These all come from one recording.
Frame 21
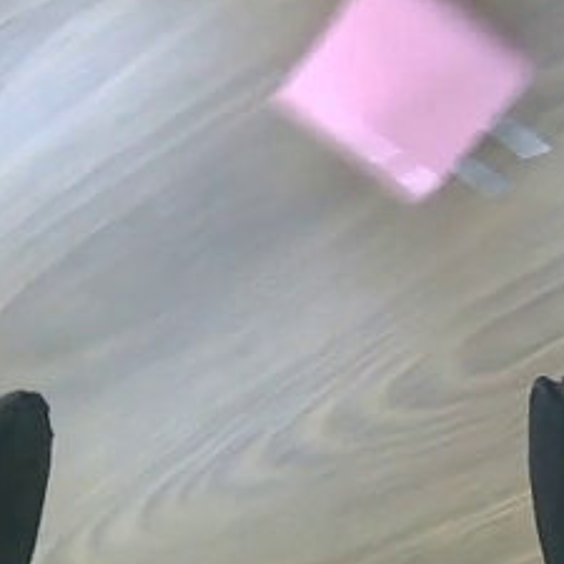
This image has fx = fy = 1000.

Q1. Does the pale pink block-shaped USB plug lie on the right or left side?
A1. right

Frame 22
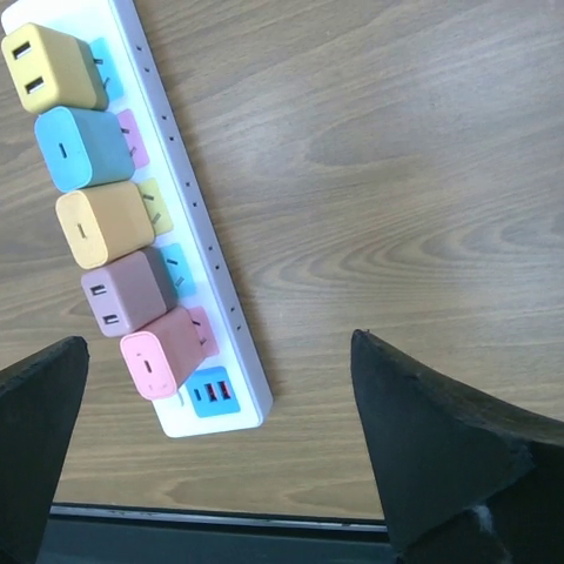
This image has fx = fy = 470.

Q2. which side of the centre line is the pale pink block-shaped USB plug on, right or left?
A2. left

